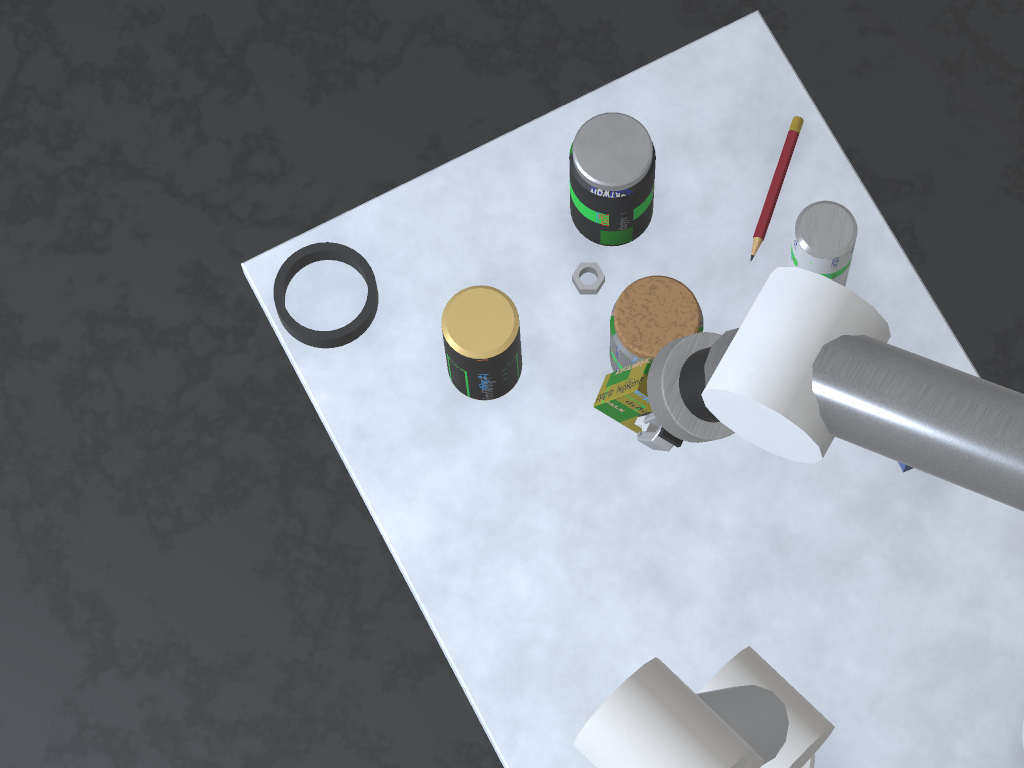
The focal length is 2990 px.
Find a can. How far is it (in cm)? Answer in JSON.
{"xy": [482, 342], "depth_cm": 252.0}
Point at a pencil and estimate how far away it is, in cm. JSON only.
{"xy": [776, 183], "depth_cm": 267.9}
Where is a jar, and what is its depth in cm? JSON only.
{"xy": [612, 179], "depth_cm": 254.1}
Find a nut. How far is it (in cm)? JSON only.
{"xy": [586, 269], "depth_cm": 266.0}
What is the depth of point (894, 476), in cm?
260.1
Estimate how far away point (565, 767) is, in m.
2.53
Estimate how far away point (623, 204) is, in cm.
257.6
